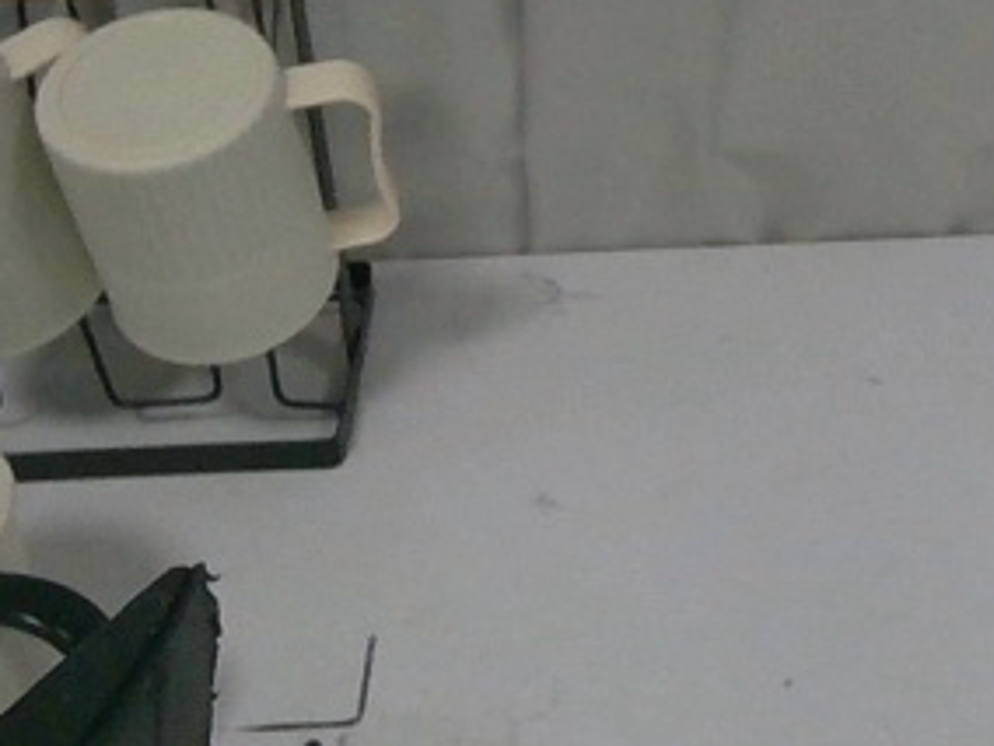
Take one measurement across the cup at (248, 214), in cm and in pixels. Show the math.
Real size ~ 11.5 cm
Opposite edges: (168, 12), (295, 331)
Size in pixels = sqrt((295 - 168)**2 + (331 - 12)**2) = 343 px
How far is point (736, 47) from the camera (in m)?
0.583
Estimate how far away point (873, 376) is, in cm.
56.7
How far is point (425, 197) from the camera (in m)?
0.630
